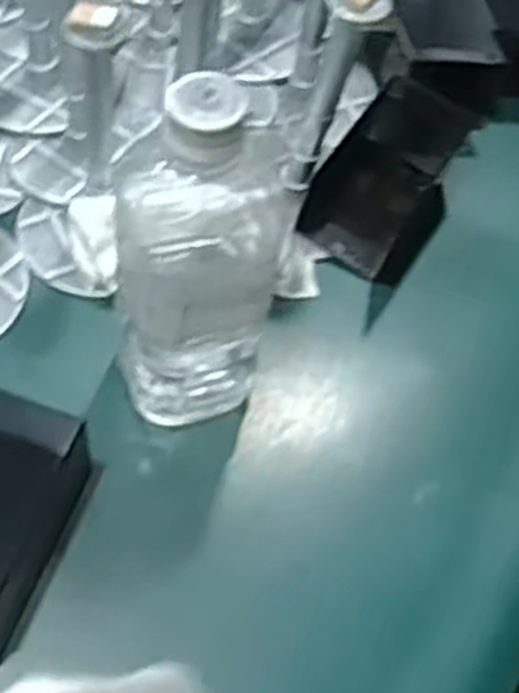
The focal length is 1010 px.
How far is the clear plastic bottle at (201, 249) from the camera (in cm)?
44.8
